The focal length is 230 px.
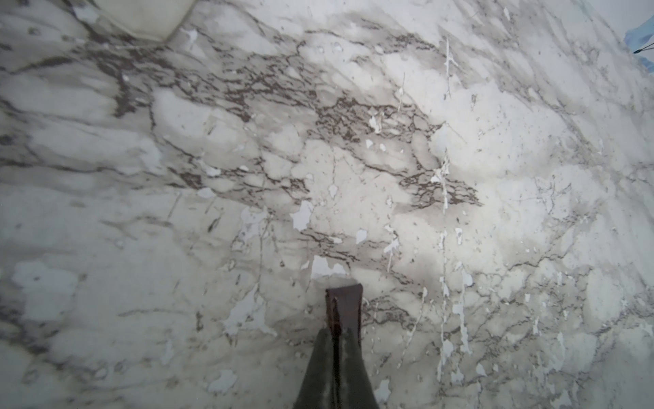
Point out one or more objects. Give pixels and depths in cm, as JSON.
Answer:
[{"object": "dark brown watch strap", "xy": [344, 304], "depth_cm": 9.7}]

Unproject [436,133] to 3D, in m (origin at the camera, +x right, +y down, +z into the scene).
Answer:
(0.066, -0.043, 0.142)

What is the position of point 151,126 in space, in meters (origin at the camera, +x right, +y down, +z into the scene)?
(-0.064, -0.028, 0.083)

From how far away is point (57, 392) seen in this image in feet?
0.215

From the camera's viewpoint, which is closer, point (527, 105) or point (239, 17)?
point (239, 17)

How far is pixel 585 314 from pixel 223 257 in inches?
10.76

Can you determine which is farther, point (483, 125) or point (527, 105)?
point (527, 105)

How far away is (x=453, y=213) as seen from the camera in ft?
0.456

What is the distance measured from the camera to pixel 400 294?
11.6 cm

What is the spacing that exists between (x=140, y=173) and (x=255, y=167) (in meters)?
0.039

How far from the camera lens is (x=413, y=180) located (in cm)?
13.0

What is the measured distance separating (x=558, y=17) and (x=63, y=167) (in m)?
0.404

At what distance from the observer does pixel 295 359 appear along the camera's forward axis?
0.091 metres

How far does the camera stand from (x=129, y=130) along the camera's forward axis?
80 mm

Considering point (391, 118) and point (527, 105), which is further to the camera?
point (527, 105)

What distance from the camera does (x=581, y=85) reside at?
0.242 m

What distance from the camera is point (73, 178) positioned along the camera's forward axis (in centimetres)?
7.3

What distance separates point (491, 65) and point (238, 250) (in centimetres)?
21.8
